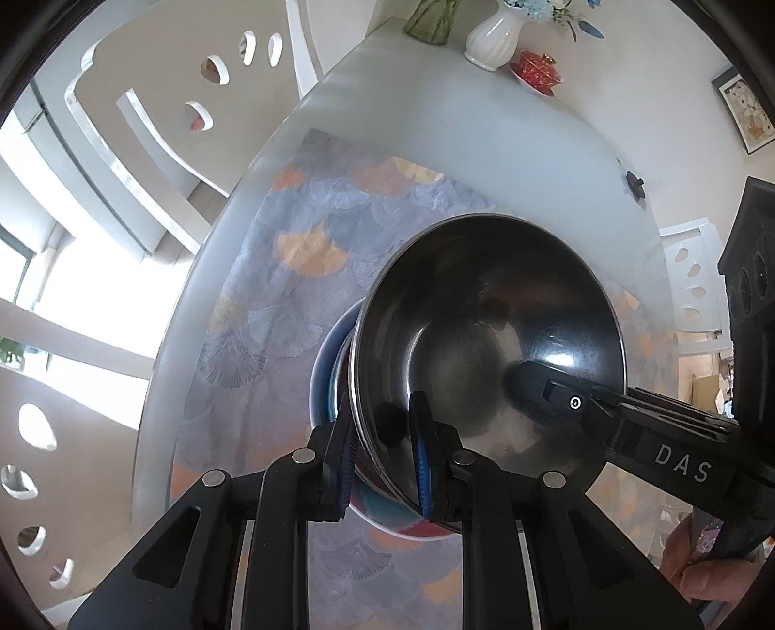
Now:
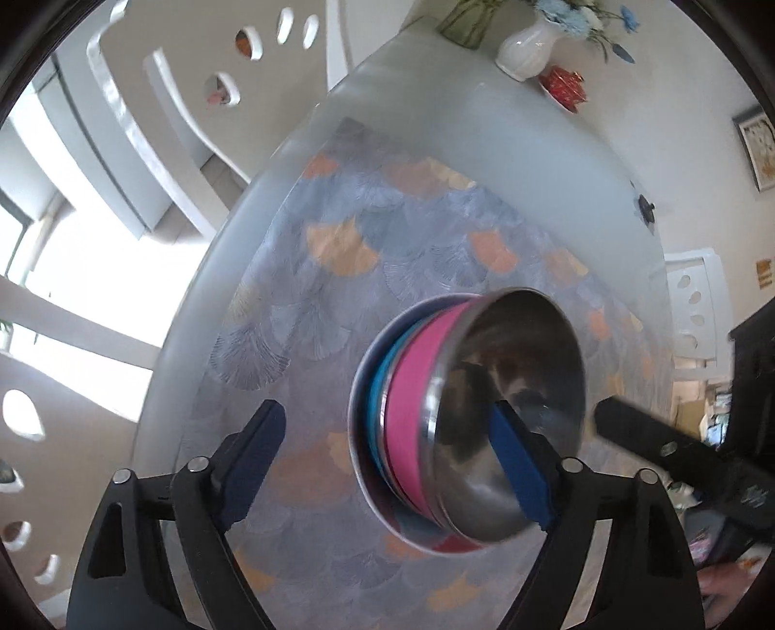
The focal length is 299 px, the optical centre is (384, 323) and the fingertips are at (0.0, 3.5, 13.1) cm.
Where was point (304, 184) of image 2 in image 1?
[274, 197]
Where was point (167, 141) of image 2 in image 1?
[149, 172]
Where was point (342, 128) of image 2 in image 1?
[308, 139]
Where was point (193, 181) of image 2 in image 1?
[177, 206]
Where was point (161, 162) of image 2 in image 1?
[145, 191]
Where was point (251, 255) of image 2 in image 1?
[229, 267]
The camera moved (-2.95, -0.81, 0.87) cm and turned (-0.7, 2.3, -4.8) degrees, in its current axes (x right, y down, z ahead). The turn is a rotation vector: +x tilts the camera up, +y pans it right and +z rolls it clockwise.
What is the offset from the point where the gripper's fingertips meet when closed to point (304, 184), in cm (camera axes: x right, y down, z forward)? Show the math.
Match in image 1: (274, 197)
Lens distortion: too large to triangulate
Depth by eye ≈ 20.6 cm
Right of the camera ≈ -6.1 cm
Down from the camera ≈ -10.6 cm
From the fingertips = (right, down, depth) − fingertips = (-6.1, -10.6, 20.6) − (0.0, 3.5, 13.1) = (-6.1, -14.1, 7.5) cm
Between the fingers? no
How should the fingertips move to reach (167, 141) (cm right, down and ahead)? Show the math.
Match in image 1: (149, 172)
Lens distortion: too large to triangulate
Depth by eye ≈ 15.1 cm
Right of the camera ≈ -16.7 cm
Down from the camera ≈ -14.0 cm
From the fingertips = (right, down, depth) − fingertips = (-16.7, -14.0, 15.1) − (0.0, 3.5, 13.1) = (-16.7, -17.5, 2.0) cm
Between the fingers? no
